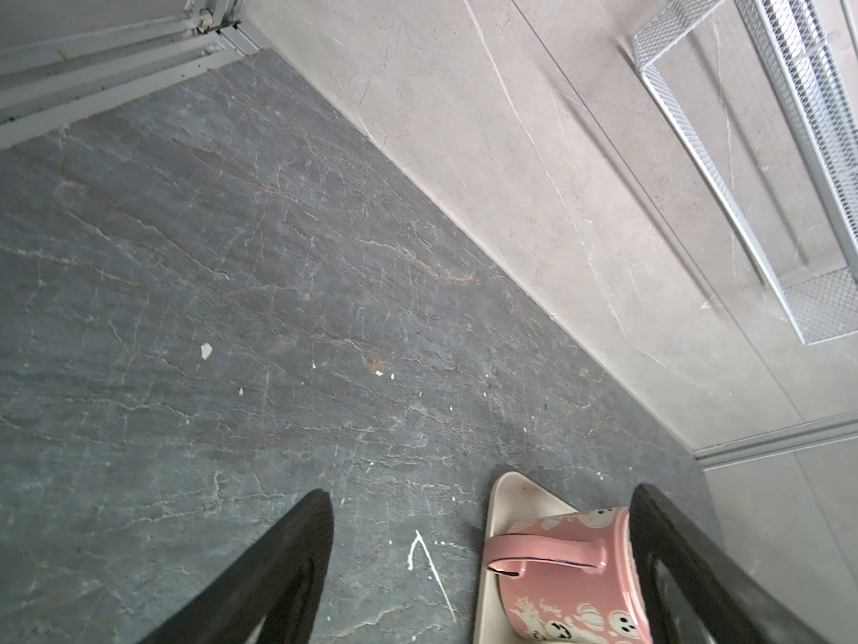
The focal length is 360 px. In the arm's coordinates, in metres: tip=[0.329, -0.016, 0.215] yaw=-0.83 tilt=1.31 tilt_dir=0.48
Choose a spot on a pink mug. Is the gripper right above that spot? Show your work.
Pink mug: pixel (570, 579)
Spot straight below the gripper: (237, 589)
Offset right in the picture: about 0.207 m
Offset up in the picture: about 0.015 m
Picture right, in the arm's axes = (cos(yaw), sin(yaw)) = (cos(-0.83), sin(-0.83)) = (0.675, -0.738)
Picture up, in the arm's axes = (-sin(yaw), cos(yaw)) = (0.738, 0.675)
Move = offset right * picture right + offset up * picture up = 0.207 * (0.675, -0.738) + 0.015 * (0.738, 0.675) = (0.151, -0.143) m
Target = tip + move = (0.329, -0.016) + (0.151, -0.143) = (0.480, -0.159) m
Length of the move = sqrt(0.151^2 + (-0.143)^2) = 0.208 m
Lined up (within 0.02 m)? 0.208 >= 0.02, so no
